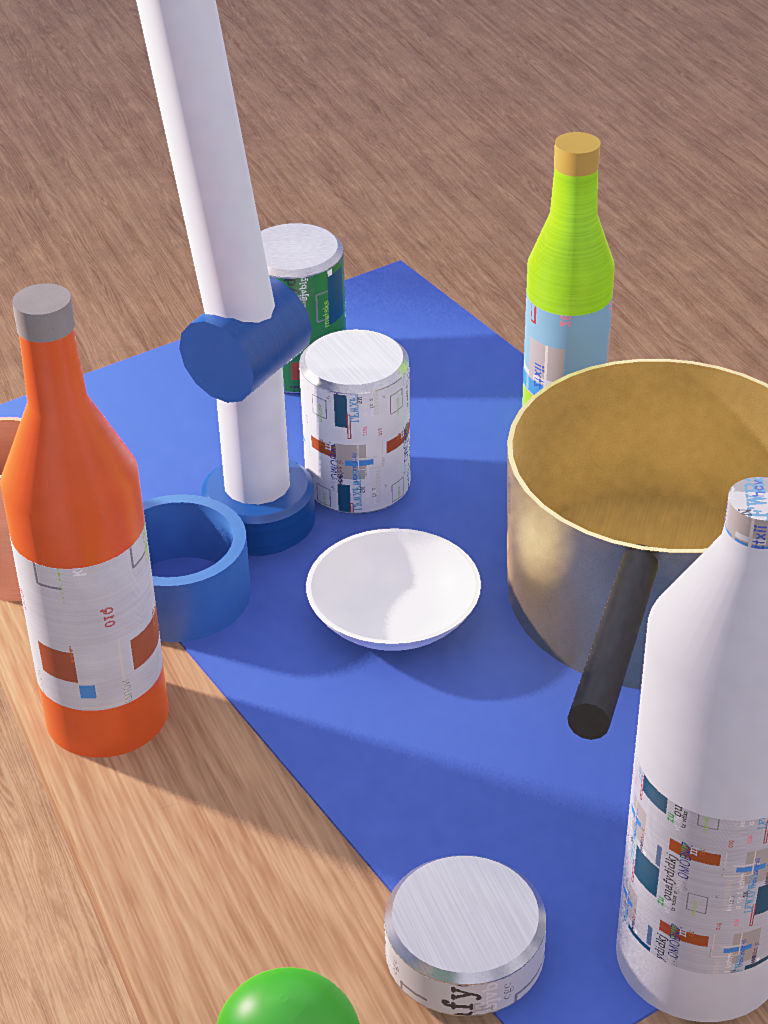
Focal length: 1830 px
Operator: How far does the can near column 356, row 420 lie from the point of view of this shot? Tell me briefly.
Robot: Roughly 1.22 m.
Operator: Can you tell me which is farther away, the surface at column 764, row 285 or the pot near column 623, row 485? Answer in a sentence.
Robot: The surface at column 764, row 285 is deeper.
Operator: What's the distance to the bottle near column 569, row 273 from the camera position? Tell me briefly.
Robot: Somewhere near 1.24 m.
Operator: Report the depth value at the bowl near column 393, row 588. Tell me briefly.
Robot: Around 1.21 m.
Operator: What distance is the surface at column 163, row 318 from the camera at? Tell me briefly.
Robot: Somewhere near 2.97 m.
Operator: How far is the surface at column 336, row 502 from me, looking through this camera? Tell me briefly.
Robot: 1.27 m, roughly.
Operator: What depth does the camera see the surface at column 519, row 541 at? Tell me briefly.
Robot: About 1.14 m from the camera.
